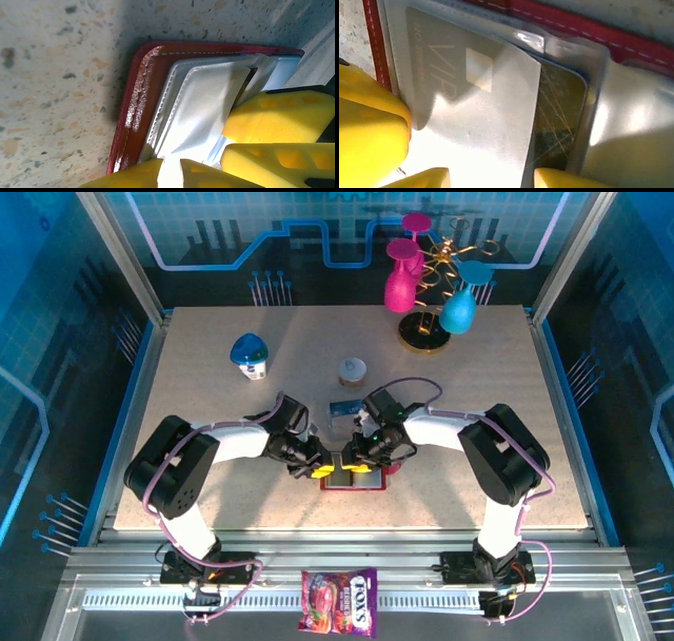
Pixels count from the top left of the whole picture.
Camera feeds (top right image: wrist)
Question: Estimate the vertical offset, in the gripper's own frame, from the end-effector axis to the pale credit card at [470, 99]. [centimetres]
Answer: Up 2 cm

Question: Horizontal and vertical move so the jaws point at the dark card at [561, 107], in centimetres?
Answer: Right 1 cm / up 3 cm

